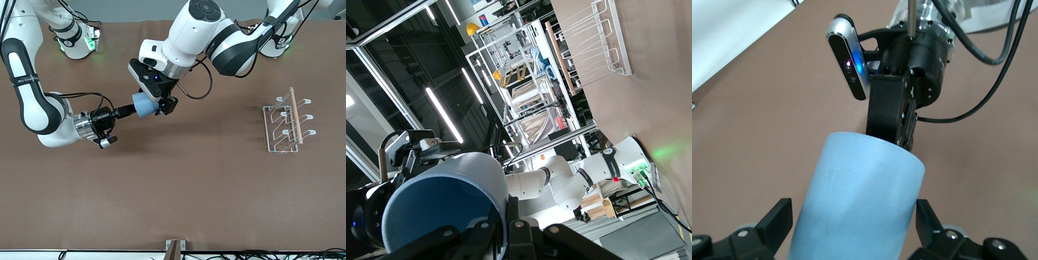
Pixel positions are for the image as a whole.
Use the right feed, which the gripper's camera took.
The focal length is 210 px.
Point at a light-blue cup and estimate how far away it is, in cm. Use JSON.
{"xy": [860, 201], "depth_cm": 12.2}
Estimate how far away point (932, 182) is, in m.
0.54
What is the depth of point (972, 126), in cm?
60.9
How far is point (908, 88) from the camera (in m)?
0.18
